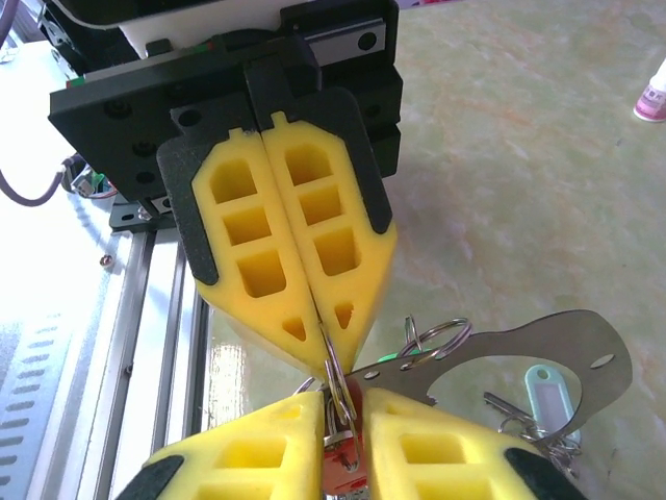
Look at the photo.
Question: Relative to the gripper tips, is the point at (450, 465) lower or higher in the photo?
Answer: lower

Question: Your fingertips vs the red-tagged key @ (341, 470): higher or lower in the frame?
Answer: higher

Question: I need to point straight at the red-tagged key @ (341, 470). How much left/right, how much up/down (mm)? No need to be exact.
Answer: left by 0 millimeters, down by 23 millimeters

